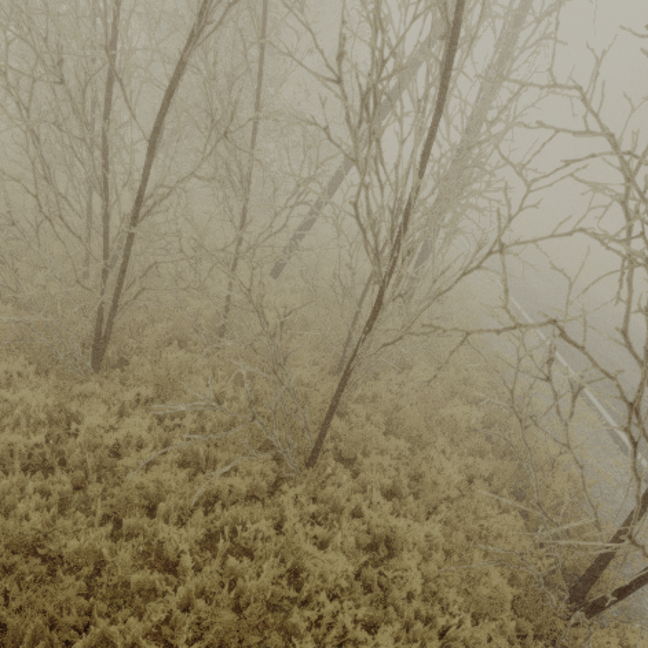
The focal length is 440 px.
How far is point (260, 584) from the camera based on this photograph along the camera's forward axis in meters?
4.55

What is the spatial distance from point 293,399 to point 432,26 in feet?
18.0

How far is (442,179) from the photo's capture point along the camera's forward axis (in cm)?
662

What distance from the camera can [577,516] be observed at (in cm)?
650

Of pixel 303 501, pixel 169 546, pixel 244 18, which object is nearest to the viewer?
pixel 169 546

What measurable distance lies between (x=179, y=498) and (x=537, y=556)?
15.9ft

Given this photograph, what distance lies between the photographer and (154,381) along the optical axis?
22.1ft

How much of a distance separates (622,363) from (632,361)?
0.81 meters

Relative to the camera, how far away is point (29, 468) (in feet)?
17.8

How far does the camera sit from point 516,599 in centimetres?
533

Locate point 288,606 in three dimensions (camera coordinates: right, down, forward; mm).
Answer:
(-384, 3135, 4796)

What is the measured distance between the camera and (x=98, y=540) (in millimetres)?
4726

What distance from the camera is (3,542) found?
166 inches

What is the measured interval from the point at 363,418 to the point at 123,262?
14.4ft

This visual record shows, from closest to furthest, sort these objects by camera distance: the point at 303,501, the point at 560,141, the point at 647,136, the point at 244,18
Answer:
the point at 303,501 < the point at 244,18 < the point at 647,136 < the point at 560,141

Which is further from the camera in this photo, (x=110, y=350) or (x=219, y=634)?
(x=110, y=350)

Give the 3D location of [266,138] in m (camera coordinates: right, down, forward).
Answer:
(-1.82, -5.96, 14.53)

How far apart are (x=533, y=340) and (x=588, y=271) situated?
16.7 m

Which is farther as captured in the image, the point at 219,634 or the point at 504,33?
the point at 504,33

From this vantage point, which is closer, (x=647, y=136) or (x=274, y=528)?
(x=274, y=528)

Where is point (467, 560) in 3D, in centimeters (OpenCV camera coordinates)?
(187, 309, 553)

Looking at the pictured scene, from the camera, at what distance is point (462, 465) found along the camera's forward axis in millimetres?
7210
